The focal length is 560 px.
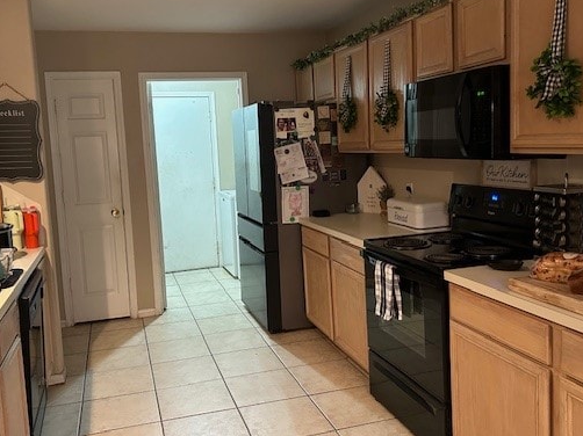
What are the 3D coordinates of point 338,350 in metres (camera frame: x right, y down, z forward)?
(0.31, 0.88, 3.77)

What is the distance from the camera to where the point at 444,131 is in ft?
8.63

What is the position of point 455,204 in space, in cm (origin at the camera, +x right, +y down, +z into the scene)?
(91, -8, 311)

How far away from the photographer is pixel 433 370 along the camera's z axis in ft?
8.08

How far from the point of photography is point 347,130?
381 centimetres

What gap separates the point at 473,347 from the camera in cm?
220

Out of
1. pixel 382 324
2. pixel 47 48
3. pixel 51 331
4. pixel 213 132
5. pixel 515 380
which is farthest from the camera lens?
pixel 213 132

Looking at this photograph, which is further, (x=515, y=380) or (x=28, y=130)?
(x=28, y=130)

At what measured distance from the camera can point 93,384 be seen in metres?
3.42

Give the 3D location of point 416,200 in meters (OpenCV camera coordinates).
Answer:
(0.75, -0.11, 3.40)

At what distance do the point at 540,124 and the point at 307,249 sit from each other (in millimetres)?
2081

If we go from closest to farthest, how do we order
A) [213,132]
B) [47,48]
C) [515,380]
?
[515,380] < [47,48] < [213,132]

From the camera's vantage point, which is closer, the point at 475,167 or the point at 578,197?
the point at 578,197

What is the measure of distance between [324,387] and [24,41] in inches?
103

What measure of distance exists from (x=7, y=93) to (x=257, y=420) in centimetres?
228

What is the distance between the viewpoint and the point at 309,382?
3.34 metres

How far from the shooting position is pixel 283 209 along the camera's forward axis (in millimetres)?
3952

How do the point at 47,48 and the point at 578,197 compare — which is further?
the point at 47,48

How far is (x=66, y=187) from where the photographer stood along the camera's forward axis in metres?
4.36

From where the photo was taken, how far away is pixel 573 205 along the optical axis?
2.27 metres

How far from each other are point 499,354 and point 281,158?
2182mm

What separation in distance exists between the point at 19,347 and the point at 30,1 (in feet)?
6.83

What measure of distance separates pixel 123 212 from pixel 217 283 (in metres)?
1.55
